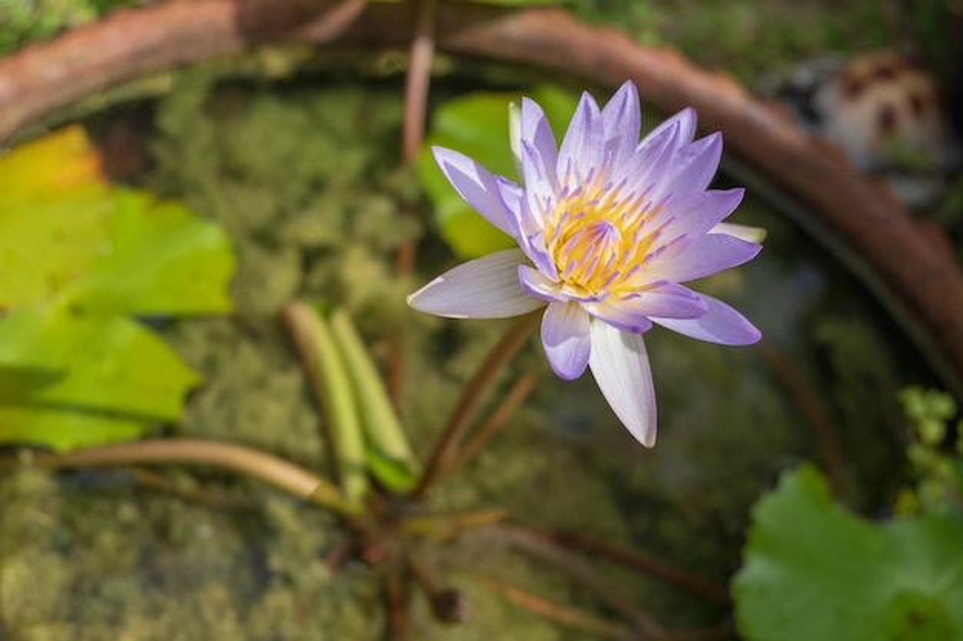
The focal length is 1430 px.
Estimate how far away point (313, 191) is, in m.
0.705
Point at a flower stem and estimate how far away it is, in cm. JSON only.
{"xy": [206, 457], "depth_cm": 59.9}
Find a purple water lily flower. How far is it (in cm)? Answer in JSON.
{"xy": [602, 243], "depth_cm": 46.3}
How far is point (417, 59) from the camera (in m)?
0.699
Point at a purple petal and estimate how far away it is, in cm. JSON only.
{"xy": [477, 289], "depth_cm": 47.0}
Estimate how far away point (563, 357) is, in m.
0.454
